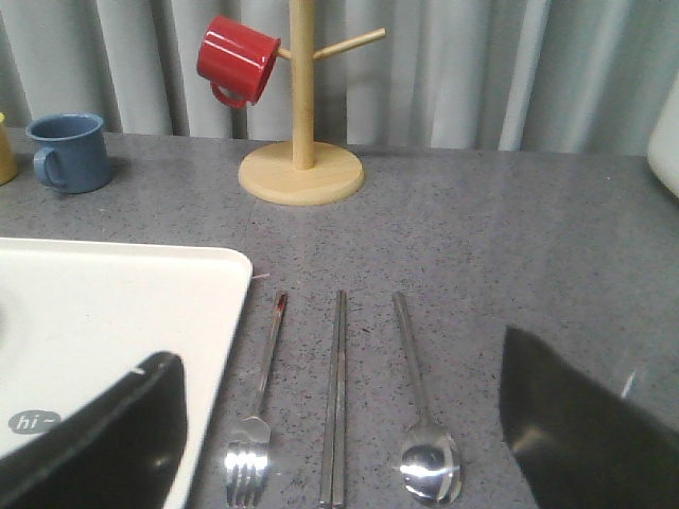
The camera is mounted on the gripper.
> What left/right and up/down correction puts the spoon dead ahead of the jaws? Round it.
Right by 2 in, down by 7 in
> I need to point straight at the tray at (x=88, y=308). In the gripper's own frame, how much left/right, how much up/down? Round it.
Left by 8 in, down by 5 in
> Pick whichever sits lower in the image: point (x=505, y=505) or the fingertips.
Point (x=505, y=505)
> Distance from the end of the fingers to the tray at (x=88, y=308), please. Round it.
Approximately 14 in
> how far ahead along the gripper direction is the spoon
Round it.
Approximately 6 in
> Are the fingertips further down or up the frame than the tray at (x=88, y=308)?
Down
